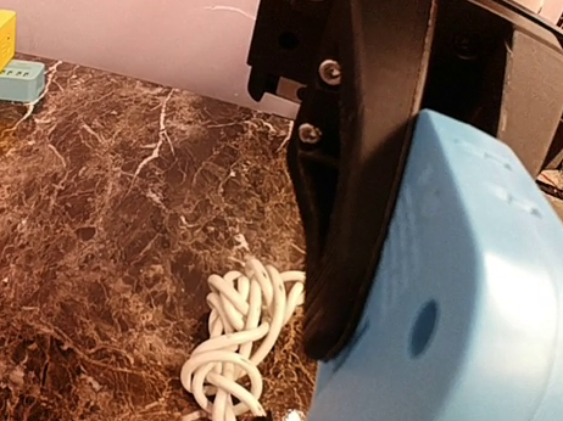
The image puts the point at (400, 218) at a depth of 6.0 centimetres.
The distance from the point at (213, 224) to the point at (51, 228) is 14.3 centimetres.
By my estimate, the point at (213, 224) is 37.3 centimetres from the camera.
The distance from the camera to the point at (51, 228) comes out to 30.8 centimetres.
